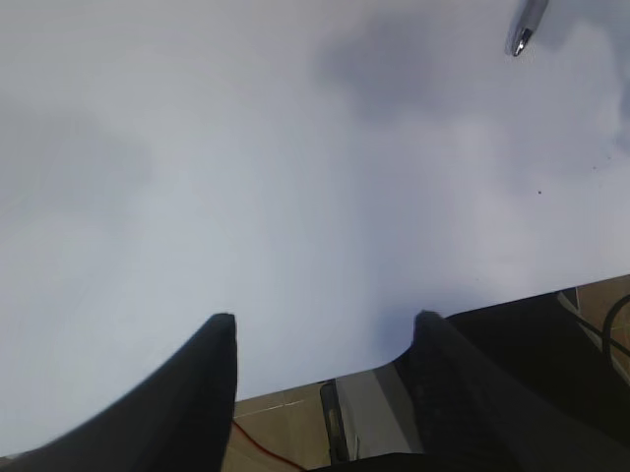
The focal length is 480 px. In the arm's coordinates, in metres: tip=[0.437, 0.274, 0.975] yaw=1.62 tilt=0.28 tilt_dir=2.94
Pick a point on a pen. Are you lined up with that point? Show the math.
Pen: pixel (533, 14)
Spot straight below the gripper: (298, 238)
Offset right in the picture ≈ 0.148 m
Offset up in the picture ≈ 0.144 m
Picture right, in the arm's axes = (cos(yaw), sin(yaw)) = (cos(1.62), sin(1.62)) = (-0.049, 0.999)
Picture up, in the arm's axes = (-sin(yaw), cos(yaw)) = (-0.999, -0.049)
Move = offset right * picture right + offset up * picture up = 0.148 * (-0.049, 0.999) + 0.144 * (-0.999, -0.049) = (-0.151, 0.141) m
New position = tip + move = (0.437, 0.274) + (-0.151, 0.141) = (0.286, 0.415) m
Distance to move = sqrt((-0.151)^2 + 0.141^2) = 0.207 m
Lined up (within 0.02 m)? 0.207 >= 0.02, so no
